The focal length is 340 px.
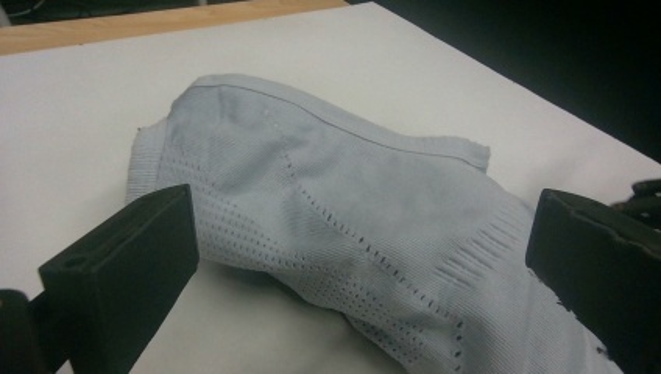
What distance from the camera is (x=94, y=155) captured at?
8.96 inches

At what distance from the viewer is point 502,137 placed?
13.19 inches

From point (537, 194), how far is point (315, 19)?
0.34m

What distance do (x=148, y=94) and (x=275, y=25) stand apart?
0.649 feet

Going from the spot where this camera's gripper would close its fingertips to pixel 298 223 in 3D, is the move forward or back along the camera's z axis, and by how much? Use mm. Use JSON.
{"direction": "forward", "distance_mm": 41}

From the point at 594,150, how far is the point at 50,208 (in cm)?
46.8

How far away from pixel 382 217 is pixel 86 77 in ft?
0.93

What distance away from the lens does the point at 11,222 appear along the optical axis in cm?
18.6

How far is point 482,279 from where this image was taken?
0.14 metres

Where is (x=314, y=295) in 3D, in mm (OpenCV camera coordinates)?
(-8, 53, 167)

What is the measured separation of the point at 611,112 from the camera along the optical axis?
454 millimetres

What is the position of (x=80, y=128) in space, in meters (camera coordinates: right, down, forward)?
(-0.180, -0.043, 0.241)

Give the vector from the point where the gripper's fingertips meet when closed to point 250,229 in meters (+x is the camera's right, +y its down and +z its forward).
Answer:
(-0.045, 0.016, 0.036)

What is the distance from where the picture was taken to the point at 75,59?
0.29m

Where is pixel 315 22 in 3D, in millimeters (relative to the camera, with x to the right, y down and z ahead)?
(-19, -215, 438)

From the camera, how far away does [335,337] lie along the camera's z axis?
0.582 ft

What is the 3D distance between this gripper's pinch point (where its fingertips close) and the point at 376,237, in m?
0.04

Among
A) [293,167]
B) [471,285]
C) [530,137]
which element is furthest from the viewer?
[530,137]

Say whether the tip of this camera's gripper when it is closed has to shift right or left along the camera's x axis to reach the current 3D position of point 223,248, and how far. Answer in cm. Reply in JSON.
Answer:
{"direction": "left", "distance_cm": 5.5}

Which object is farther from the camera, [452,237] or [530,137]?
[530,137]

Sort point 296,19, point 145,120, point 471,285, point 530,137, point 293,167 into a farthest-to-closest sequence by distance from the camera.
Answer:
point 296,19 → point 530,137 → point 145,120 → point 293,167 → point 471,285

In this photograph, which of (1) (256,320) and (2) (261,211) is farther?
(1) (256,320)

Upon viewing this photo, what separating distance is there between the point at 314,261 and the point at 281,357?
0.06m

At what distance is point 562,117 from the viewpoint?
0.38 m

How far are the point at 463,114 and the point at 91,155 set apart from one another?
329mm

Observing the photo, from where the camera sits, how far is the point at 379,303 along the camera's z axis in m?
0.15
